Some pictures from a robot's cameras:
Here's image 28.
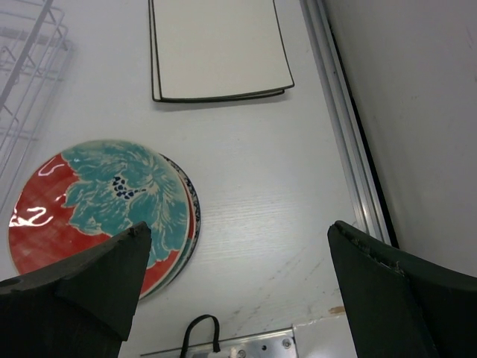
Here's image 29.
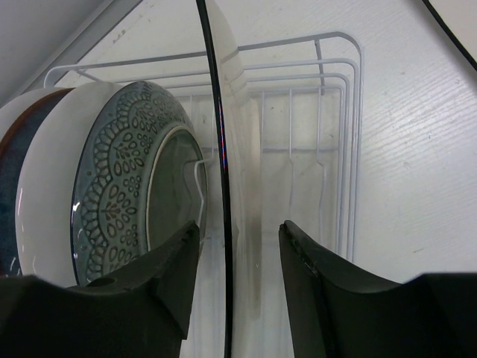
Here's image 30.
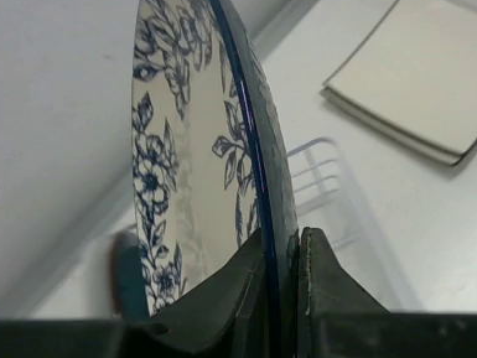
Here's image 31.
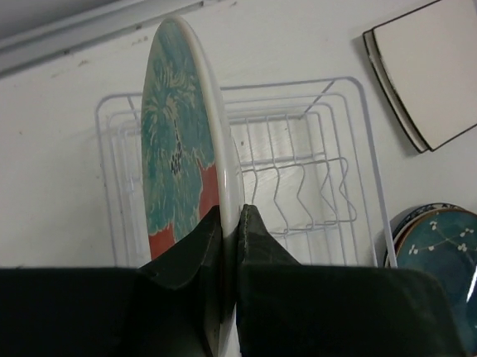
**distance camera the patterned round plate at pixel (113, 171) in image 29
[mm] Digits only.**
174

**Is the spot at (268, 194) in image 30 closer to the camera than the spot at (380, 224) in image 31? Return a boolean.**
true

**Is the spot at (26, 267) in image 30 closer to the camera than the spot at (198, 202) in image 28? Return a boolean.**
false

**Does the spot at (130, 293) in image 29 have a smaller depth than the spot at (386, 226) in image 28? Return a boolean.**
true

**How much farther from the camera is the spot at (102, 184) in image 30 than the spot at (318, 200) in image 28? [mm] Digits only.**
244

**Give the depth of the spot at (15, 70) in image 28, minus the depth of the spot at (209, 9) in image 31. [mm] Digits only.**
-71

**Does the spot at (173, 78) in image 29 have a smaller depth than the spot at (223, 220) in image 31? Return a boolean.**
false

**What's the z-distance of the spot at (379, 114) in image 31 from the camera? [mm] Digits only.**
507

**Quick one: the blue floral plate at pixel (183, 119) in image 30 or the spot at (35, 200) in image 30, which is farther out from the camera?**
spot at (35, 200) in image 30

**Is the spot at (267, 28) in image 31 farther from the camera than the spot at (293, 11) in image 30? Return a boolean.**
false

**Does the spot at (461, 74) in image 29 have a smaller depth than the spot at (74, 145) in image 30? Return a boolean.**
true

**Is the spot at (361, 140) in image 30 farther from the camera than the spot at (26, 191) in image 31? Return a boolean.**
true

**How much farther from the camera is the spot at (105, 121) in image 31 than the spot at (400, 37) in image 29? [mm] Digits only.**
139

